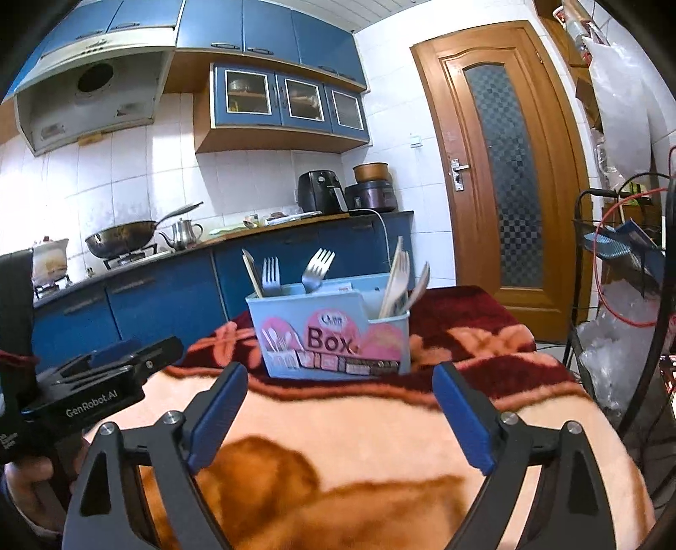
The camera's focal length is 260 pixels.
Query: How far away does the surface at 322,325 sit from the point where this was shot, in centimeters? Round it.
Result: The surface at 322,325 sits about 28 cm away.
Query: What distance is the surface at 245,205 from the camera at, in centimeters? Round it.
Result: About 132 cm from the camera.
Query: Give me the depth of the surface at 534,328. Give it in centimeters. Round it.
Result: Roughly 114 cm.
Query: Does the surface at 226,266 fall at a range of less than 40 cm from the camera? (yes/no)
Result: no
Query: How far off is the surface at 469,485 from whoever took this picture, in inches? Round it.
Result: 5 in from the camera.
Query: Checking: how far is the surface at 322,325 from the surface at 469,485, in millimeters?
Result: Looks like 213 mm.
